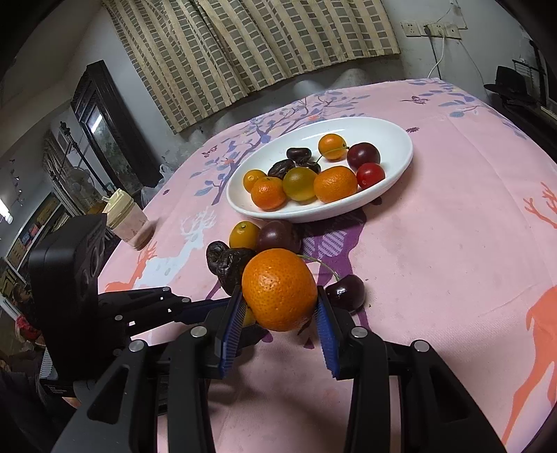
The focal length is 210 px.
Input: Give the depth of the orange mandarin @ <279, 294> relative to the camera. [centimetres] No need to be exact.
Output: 9 cm
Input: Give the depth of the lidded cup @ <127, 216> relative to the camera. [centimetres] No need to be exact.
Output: 35 cm
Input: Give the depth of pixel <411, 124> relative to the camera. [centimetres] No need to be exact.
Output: 28 cm
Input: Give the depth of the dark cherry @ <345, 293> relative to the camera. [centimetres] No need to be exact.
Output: 13 cm
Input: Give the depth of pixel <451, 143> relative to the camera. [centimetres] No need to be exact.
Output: 20 cm
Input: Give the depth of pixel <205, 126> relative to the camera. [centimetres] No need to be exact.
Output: 122 cm
